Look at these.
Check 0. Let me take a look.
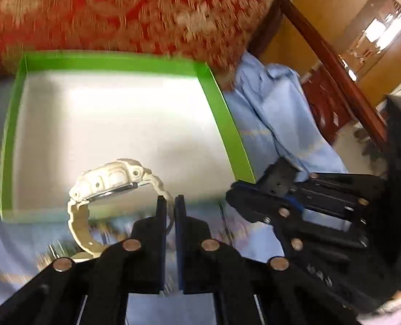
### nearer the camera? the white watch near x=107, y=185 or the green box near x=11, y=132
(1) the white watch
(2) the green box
(1) the white watch

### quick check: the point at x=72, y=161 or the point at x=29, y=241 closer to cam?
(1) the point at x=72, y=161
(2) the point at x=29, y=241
(2) the point at x=29, y=241

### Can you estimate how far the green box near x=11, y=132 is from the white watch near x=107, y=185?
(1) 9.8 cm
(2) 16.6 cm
(2) 16.6 cm

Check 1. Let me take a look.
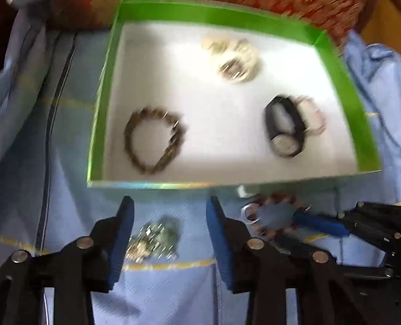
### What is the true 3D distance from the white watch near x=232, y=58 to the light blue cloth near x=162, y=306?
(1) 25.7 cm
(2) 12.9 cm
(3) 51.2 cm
(1) 25.7 cm

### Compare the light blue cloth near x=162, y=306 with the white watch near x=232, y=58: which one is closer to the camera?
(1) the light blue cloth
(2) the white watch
(1) the light blue cloth

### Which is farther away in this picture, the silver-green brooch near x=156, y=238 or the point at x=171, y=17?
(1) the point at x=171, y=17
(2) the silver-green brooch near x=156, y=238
(1) the point at x=171, y=17

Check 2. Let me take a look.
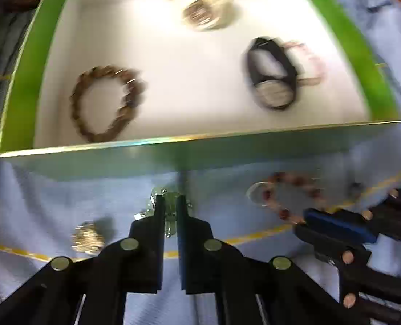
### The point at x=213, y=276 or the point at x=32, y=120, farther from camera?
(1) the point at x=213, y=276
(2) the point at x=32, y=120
(2) the point at x=32, y=120

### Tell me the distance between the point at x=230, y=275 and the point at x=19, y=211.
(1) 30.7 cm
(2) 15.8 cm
(2) 15.8 cm

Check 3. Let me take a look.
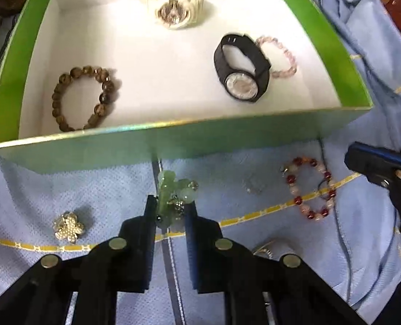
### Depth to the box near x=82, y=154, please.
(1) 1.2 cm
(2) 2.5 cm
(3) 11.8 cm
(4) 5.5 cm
(3) 11.8 cm

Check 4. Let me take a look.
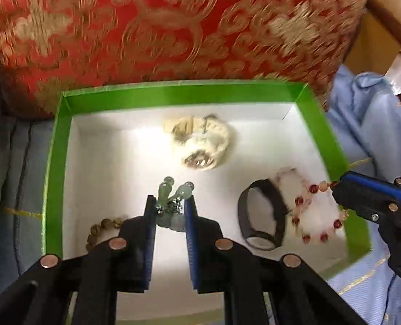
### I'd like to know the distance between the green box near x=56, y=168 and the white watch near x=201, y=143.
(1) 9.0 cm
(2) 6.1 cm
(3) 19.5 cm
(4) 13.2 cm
(4) 13.2 cm

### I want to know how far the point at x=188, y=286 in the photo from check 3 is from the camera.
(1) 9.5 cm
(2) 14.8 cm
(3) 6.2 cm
(2) 14.8 cm

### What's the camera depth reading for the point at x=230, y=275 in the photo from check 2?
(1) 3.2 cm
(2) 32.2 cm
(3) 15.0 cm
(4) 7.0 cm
(4) 7.0 cm

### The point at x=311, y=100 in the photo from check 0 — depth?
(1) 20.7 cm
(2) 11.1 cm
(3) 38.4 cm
(3) 38.4 cm

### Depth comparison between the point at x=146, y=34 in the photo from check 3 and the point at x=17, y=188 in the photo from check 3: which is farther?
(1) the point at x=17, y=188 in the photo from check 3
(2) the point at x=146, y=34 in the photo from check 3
(2) the point at x=146, y=34 in the photo from check 3

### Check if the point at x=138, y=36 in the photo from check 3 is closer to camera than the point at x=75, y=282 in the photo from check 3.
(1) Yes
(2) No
(2) No

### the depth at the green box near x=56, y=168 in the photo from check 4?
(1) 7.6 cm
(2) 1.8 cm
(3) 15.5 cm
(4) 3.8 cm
(3) 15.5 cm

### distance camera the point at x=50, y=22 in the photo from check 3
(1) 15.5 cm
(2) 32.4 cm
(1) 15.5 cm

